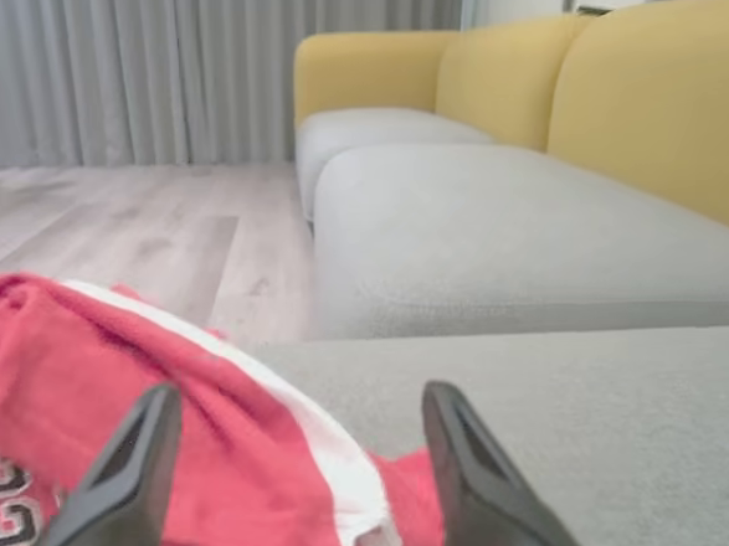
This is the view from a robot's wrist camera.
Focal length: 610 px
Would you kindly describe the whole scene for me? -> A red piece of fabric with a white stripe lies in the foreground, partly over a grey surface, between two dark gripper fingers. Behind it is a sofa with a yellow back and arm and light grey seat cushions. Grey curtains hang in the background above a pale wood-look floor.
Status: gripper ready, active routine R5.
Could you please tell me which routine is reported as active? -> The active routine is R5.
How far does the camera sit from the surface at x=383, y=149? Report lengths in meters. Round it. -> 1.5
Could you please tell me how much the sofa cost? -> I'm sorry, but the price of the sofa can't be told from a photo.
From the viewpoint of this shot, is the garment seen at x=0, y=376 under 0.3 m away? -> Yep.
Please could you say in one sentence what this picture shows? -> It shows a gripper's view of a red and white cloth item beside a yellow and grey sofa, with a pale floor and grey curtains beyond.
